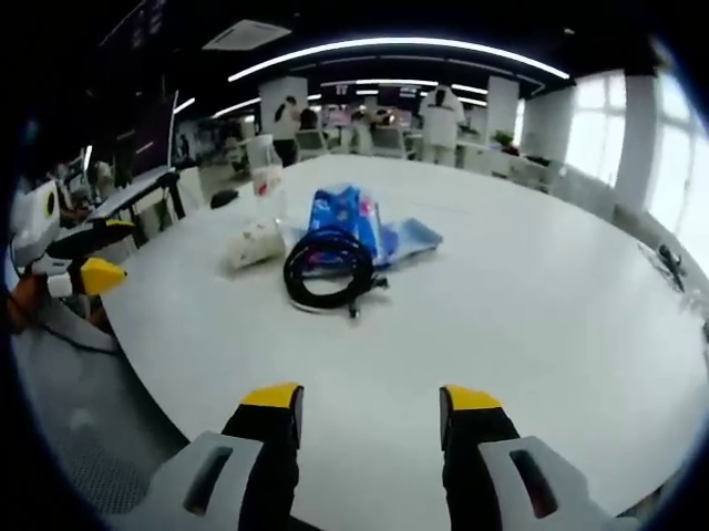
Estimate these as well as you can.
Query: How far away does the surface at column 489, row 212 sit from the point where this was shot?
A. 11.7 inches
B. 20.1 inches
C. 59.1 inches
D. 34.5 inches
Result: B
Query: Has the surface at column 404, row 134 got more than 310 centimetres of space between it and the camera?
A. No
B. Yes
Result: A
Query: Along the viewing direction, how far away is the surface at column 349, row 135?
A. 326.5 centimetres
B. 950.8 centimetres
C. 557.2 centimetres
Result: A
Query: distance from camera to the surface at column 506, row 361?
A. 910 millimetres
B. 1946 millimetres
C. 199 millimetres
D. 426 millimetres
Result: C
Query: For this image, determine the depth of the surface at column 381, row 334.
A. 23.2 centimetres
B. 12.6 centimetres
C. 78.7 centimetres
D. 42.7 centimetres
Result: A
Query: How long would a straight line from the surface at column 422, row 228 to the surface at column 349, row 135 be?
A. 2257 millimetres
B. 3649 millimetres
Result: B
